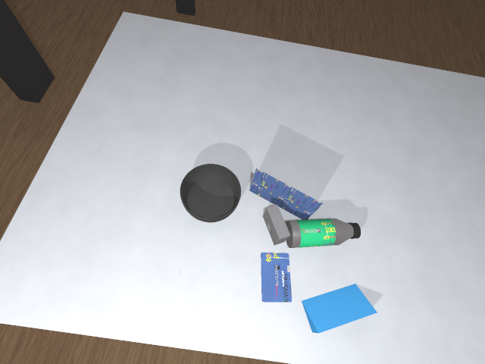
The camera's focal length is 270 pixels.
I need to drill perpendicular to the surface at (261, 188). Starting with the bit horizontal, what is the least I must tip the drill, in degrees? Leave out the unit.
0
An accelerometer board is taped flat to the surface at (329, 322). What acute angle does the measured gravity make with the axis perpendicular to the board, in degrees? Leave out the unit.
31
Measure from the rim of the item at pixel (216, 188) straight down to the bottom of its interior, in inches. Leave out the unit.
1.7
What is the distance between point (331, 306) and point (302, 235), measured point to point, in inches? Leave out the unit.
5.1
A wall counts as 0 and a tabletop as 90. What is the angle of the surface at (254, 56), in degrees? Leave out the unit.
90
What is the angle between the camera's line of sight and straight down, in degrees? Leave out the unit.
27
